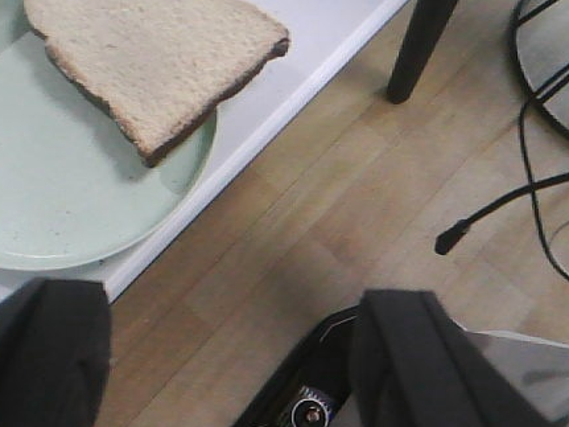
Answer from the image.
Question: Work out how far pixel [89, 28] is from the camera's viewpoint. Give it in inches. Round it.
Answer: 14 in

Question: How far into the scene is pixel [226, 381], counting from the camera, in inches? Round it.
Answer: 42 in

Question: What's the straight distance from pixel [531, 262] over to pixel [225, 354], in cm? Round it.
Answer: 57 cm

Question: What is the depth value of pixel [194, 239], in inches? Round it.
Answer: 45 in

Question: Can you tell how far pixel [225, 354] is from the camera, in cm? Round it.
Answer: 109 cm

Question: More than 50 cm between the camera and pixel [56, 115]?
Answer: no

